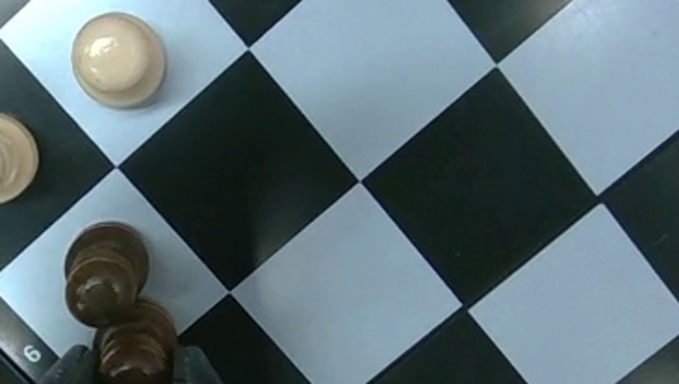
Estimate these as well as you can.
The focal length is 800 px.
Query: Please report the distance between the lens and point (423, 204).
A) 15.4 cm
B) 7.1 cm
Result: A
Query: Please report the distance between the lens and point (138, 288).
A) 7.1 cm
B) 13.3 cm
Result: B
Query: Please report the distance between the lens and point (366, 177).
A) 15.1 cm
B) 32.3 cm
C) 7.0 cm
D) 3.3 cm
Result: A
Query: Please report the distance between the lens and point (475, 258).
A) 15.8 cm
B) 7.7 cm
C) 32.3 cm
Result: A
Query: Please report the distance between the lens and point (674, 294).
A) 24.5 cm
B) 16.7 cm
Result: B
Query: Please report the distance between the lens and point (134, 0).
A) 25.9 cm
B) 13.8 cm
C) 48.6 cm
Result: B
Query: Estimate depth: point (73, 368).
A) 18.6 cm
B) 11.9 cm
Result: B
